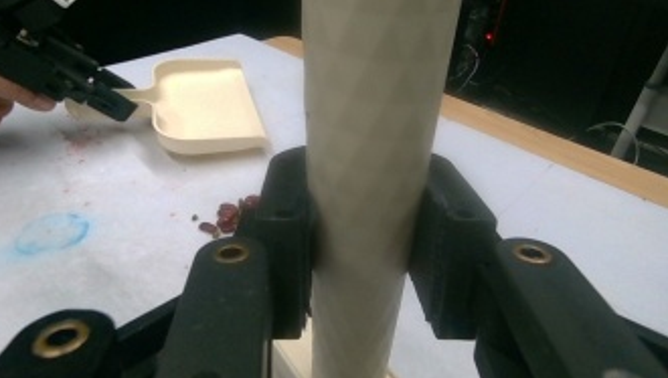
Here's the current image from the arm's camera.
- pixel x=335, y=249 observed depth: 88 millimetres
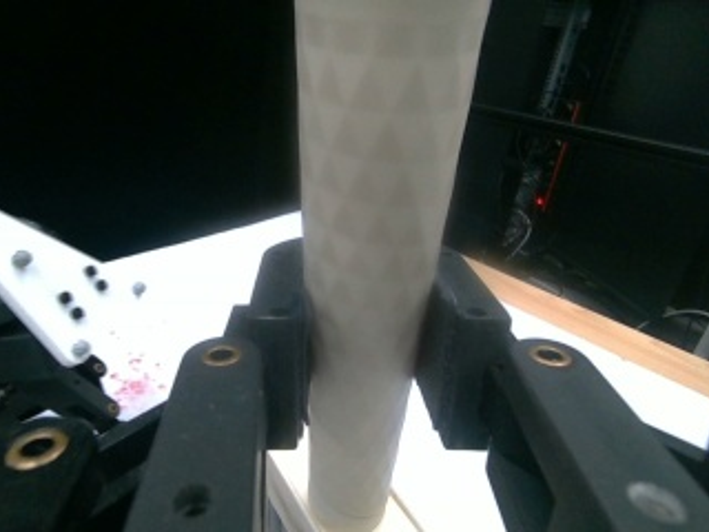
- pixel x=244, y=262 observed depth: 492 millimetres
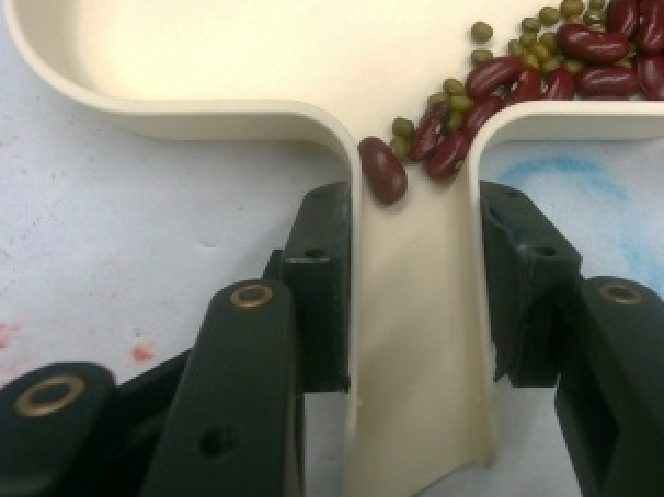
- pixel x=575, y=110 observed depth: 87 millimetres
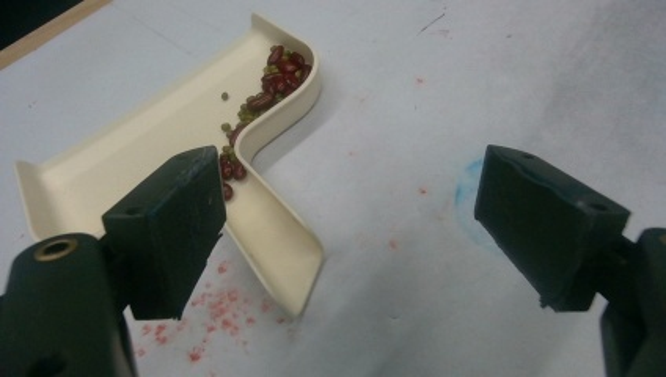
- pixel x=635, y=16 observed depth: 186 millimetres
